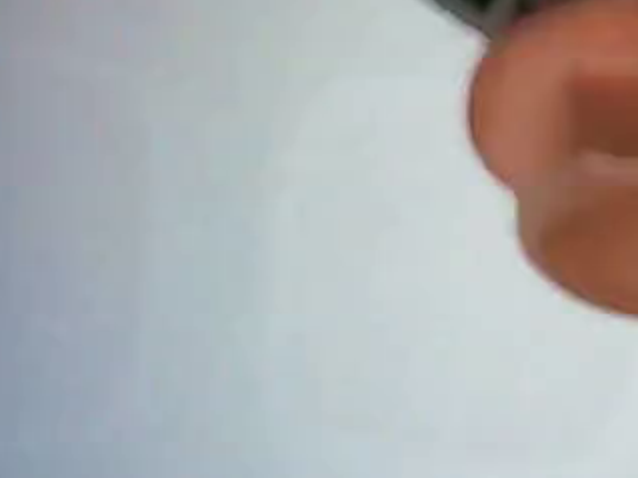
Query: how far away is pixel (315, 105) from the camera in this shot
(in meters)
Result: 0.260 meters
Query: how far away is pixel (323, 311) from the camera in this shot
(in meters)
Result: 0.267 meters
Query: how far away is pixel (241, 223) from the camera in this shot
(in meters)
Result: 0.266 meters
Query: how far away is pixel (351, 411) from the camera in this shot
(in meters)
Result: 0.271 meters
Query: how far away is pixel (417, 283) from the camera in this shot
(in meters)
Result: 0.264 meters
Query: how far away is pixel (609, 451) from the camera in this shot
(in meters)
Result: 0.265 meters
